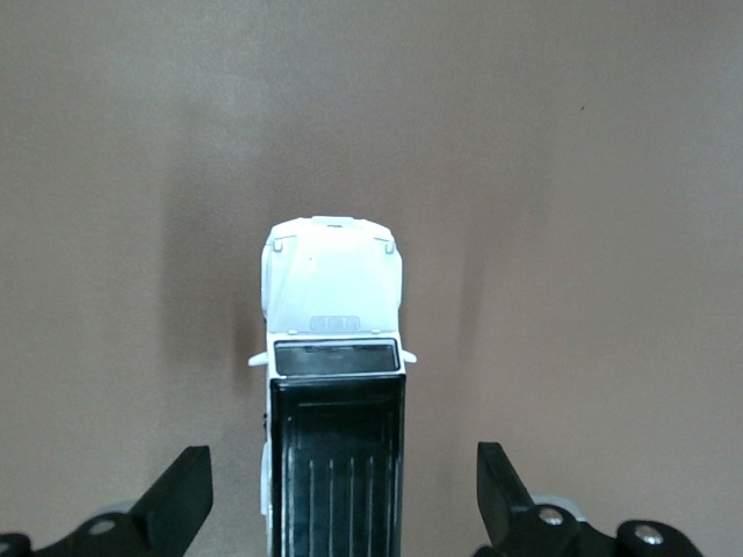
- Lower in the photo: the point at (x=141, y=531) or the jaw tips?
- the point at (x=141, y=531)
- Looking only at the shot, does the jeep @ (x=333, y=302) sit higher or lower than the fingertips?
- higher
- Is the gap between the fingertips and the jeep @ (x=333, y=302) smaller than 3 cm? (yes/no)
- no
